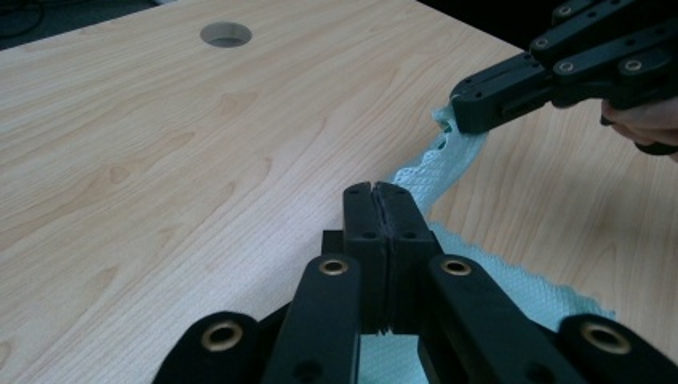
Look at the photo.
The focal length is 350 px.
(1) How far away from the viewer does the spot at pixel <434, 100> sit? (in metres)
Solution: Somewhere near 0.328 metres.
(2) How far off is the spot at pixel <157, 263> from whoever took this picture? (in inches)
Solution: About 7.6 inches.
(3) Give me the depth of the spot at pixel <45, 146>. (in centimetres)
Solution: About 23.3 centimetres.
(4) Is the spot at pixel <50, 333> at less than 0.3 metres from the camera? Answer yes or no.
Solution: yes
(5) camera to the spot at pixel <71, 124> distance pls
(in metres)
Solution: Somewhere near 0.248 metres.
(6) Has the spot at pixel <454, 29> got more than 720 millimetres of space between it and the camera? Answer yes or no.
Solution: no
